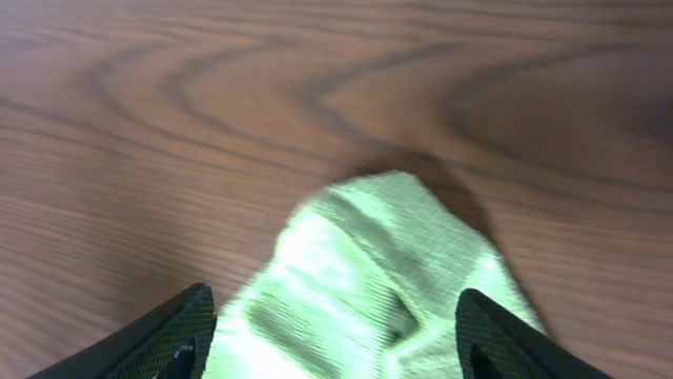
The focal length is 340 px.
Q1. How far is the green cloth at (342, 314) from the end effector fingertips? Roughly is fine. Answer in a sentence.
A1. From the end effector fingertips to the green cloth at (342, 314) it is 3 inches.

